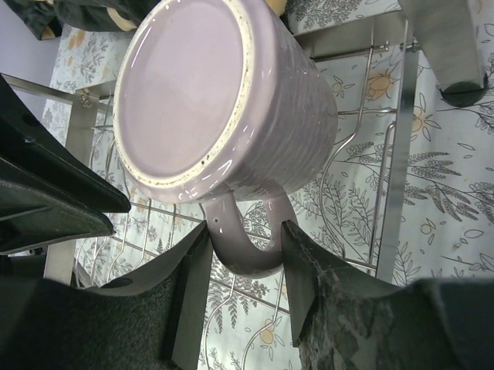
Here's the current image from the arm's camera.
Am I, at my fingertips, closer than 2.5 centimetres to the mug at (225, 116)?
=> Nope.
